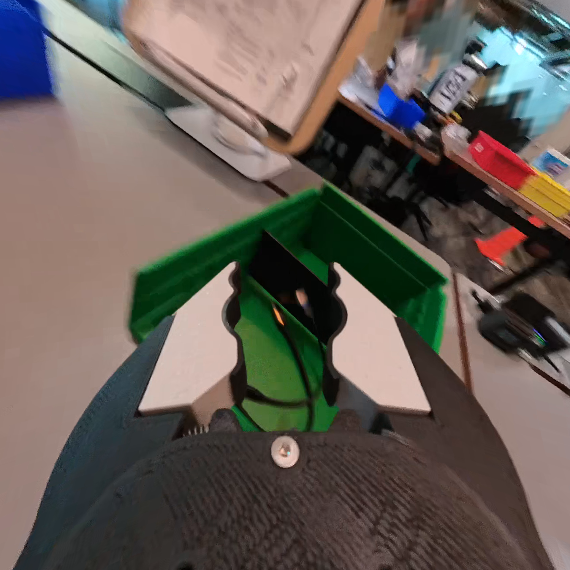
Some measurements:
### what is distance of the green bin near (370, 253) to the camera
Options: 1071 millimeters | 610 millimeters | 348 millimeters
348 millimeters

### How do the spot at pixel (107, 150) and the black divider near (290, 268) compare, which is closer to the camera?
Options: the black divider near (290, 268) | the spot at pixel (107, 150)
the black divider near (290, 268)

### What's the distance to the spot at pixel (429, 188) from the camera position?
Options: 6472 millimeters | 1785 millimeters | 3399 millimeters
1785 millimeters

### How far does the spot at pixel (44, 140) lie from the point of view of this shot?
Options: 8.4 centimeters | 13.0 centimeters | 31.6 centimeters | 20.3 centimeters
31.6 centimeters

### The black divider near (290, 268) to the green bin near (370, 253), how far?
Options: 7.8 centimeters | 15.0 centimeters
15.0 centimeters

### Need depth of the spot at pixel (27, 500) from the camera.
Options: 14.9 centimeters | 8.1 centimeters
14.9 centimeters

